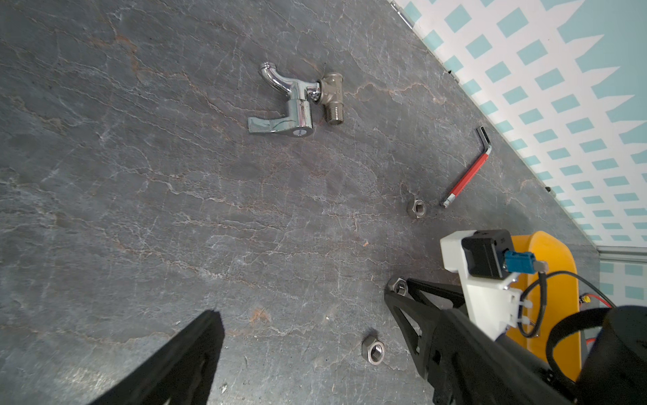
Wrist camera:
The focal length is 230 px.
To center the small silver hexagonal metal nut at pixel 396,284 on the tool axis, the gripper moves 3.5 inches right and 5.2 inches down.
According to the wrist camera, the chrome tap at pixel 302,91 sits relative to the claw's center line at 2.9 inches up.
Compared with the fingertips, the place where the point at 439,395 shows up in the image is lower.
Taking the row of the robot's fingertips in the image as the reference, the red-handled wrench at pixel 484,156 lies above it.
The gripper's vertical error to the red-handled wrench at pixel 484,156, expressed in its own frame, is 1.4 inches down.
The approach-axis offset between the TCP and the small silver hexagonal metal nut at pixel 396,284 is 5.8 inches.
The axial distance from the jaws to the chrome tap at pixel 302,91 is 8.0 inches.
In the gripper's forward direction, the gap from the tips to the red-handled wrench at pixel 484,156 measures 13.0 inches.
